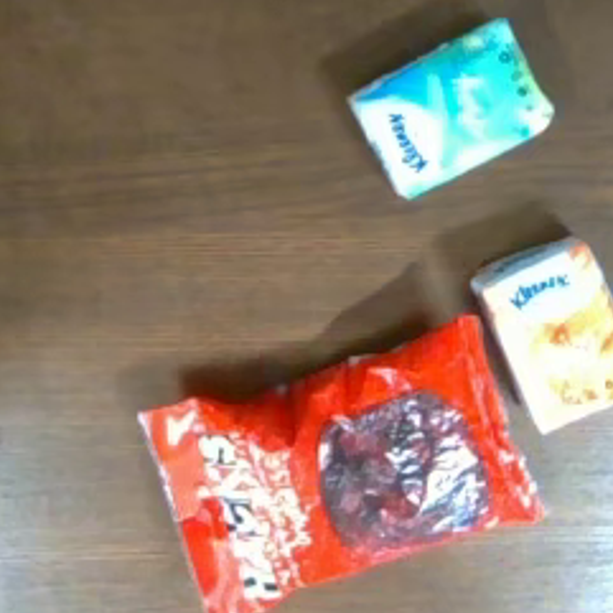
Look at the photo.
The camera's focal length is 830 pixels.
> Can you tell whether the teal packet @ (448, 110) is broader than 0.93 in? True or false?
true
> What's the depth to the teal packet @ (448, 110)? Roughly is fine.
36 cm
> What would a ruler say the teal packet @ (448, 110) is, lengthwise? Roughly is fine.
8 cm
